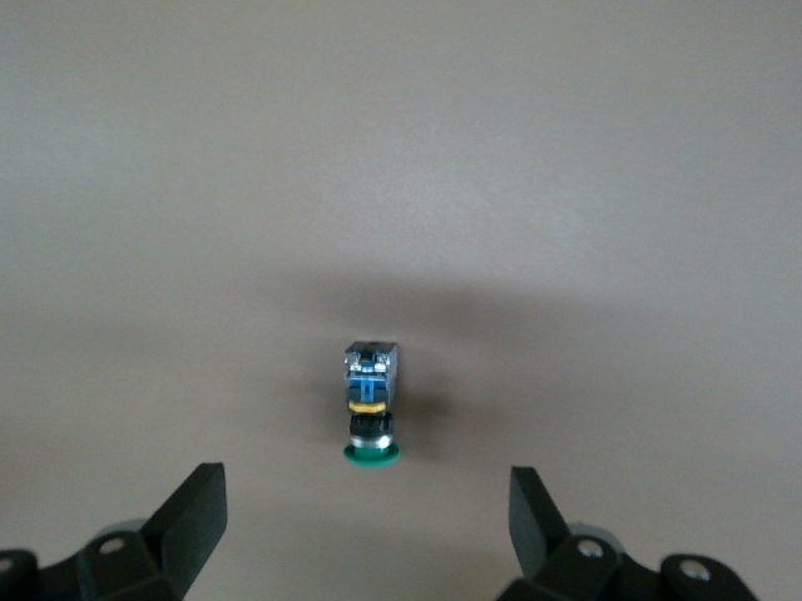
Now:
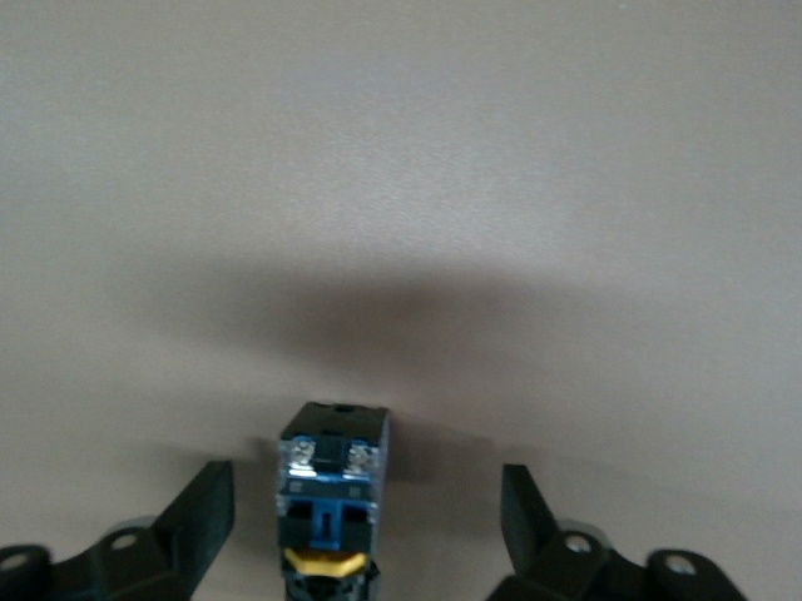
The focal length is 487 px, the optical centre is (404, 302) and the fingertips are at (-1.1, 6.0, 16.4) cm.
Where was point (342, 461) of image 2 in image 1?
[373, 362]
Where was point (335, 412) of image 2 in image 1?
[369, 344]
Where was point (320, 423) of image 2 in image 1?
[362, 348]
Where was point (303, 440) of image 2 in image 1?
[355, 354]
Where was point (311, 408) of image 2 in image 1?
[357, 343]
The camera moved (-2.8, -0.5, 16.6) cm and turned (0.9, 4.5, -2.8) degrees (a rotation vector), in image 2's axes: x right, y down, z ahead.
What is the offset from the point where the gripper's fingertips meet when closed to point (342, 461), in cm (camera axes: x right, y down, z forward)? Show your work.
Same point in image 1: (373, 362)
Lens distortion: small
Without the rotation = (373, 362) rotated by (-0.9, -4.5, 2.8) degrees = (331, 368)
Shift in y = 368 − 461 = -93 px
Pixels from centre = 368 − 302 = 66 px
Depth = (focal length × move down − pixels from centre × move ahead) / shift = (487 × (-0.5) − 66 × 16.6) / (-93) = (-243.5 − 1095.6) / (-93) = -1339.1 / (-93) = 14.4 cm
Right of the camera = (x − centre x) × depth / focal length = (342 − 404) × 14.4 / 487 = -1.8 cm
Down from the camera = (y − centre y) × depth / focal length = (461 − 302) × 14.4 / 487 = 4.7 cm
Offset = (right, down, depth) − fingertips = (-1.8, 4.7, 14.4) − (-1.1, 6.0, 16.4) = (-0.7, -1.3, -2.0) cm
Between the fingers? maybe
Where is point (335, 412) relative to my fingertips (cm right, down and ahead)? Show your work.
Same point in image 1: (369, 344)
Lens distortion: small
Without the rotation = (369, 344) rotated by (-0.9, -4.5, 2.8) degrees = (328, 349)
Shift in y = 349 − 412 = -63 px
Pixels from centre = 349 − 302 = 47 px
Depth = (focal length × move down − pixels from centre × move ahead) / shift = (487 × (-0.5) − 47 × 16.6) / (-63) = (-243.5 − 780.2) / (-63) = -1023.7 / (-63) = 16.2 cm
Right of the camera = (x − centre x) × depth / focal length = (335 − 404) × 16.2 / 487 = -2.3 cm
Down from the camera = (y − centre y) × depth / focal length = (412 − 302) × 16.2 / 487 = 3.7 cm
Offset = (right, down, depth) − fingertips = (-2.3, 3.7, 16.2) − (-1.1, 6.0, 16.4) = (-1.2, -2.3, -0.2) cm
Between the fingers? no
